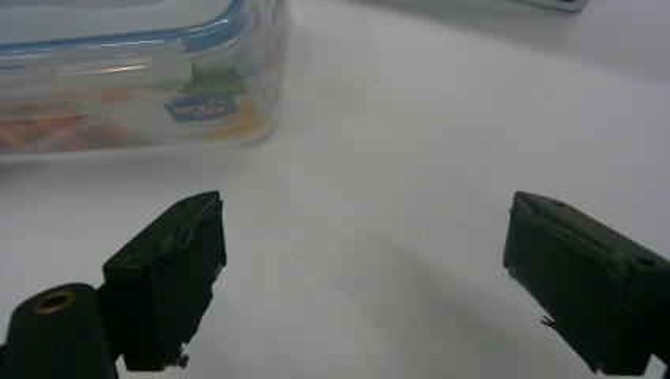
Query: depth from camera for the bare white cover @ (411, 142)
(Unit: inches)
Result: Around 6.6 inches.
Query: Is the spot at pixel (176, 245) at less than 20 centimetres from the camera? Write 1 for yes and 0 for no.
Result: 1
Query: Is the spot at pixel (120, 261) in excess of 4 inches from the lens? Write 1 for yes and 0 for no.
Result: 0
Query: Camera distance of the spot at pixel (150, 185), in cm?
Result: Maybe 17.2 centimetres.
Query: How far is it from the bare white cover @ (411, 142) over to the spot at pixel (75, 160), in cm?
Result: approx 18.0 centimetres
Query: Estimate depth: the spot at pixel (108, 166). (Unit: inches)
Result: The depth is 7.1 inches.
